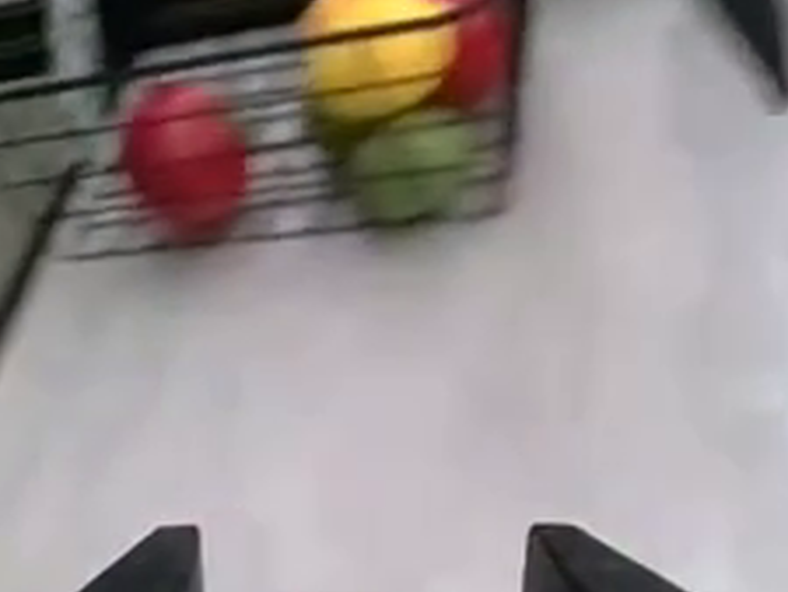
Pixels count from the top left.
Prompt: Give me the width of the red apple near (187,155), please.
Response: 0.058 metres, roughly.

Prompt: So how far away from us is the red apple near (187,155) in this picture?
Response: It's 0.530 metres away.

